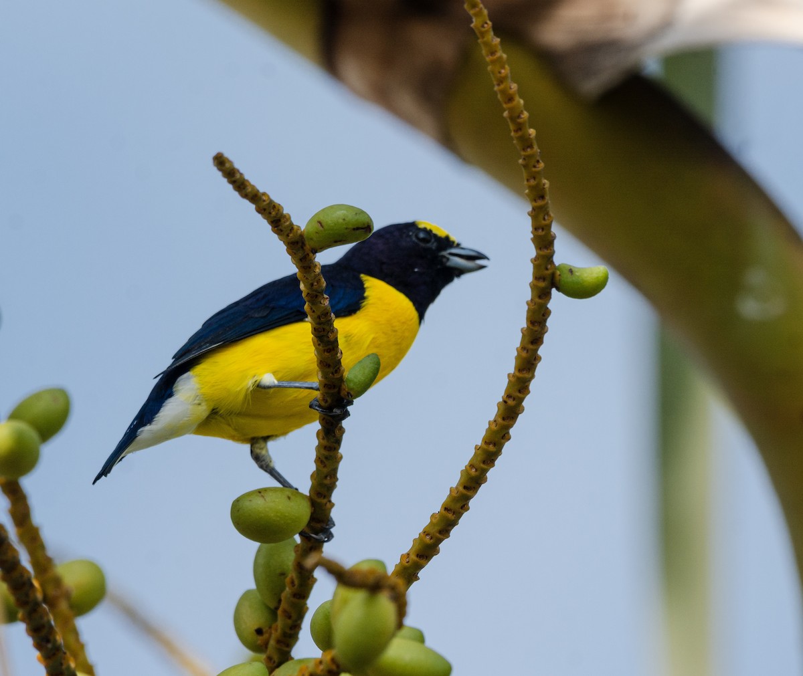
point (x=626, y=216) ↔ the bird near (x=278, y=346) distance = 0.082m
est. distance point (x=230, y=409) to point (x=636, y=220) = 0.095m
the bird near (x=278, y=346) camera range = 0.337m
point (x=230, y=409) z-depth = 0.331m
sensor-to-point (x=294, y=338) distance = 0.338m
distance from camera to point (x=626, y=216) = 0.311m
